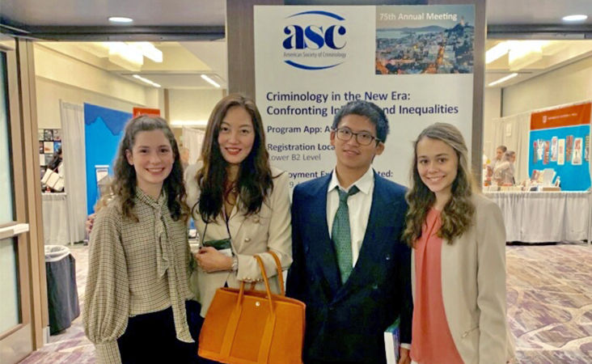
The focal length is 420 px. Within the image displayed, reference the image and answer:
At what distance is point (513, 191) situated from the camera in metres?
7.43

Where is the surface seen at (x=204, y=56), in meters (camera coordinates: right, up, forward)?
(-1.46, 2.00, 6.62)

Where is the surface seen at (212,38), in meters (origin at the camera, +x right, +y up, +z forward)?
(-0.67, 1.15, 3.33)

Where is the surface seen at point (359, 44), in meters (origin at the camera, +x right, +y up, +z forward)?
(0.38, 0.83, 2.51)

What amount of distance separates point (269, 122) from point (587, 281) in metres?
5.00

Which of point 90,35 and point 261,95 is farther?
point 90,35

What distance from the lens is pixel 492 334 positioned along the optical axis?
135cm

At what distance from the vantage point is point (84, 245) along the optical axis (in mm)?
7473

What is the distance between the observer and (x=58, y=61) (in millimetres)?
7715

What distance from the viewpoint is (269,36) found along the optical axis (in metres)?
2.50

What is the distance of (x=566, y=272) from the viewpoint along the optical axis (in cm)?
571

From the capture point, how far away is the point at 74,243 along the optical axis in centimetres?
743

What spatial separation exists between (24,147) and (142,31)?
4.52 feet

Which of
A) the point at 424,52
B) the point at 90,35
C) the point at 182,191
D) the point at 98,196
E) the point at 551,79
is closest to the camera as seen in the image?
the point at 182,191

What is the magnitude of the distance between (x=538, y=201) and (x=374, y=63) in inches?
243

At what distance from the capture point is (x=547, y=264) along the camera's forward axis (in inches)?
240

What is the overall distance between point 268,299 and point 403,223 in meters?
0.56

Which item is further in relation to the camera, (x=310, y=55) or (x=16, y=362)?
(x=16, y=362)

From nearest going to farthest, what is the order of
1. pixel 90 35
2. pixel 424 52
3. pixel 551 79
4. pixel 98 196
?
pixel 424 52
pixel 90 35
pixel 98 196
pixel 551 79

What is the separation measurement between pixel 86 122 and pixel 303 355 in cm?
649

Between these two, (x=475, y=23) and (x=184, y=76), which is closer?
(x=475, y=23)

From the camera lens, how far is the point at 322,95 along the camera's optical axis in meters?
2.54

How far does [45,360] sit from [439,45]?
12.6 feet
